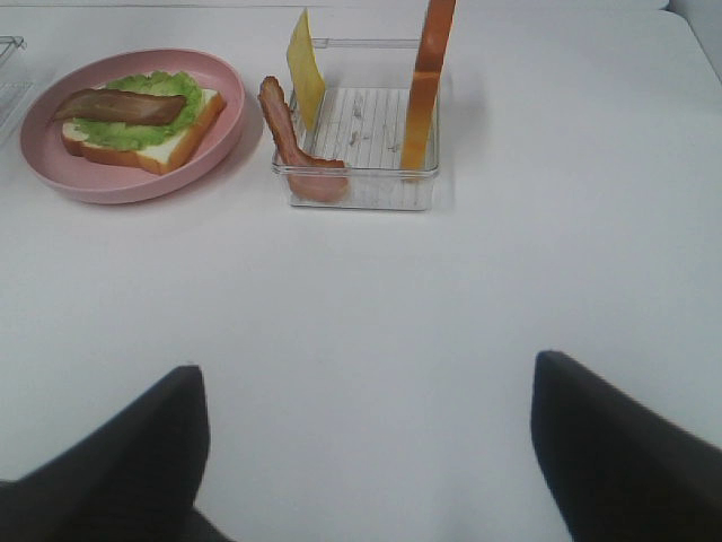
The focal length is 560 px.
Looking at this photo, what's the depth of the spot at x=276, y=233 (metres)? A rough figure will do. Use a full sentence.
The distance from the camera to the spot at x=276, y=233 is 0.46 metres.
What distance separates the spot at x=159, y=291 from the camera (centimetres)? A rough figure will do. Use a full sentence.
The distance from the camera to the spot at x=159, y=291 is 43 centimetres.
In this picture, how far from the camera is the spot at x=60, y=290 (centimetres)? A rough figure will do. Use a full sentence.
The camera sees the spot at x=60, y=290 at a depth of 43 centimetres.
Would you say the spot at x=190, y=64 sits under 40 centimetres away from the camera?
nope
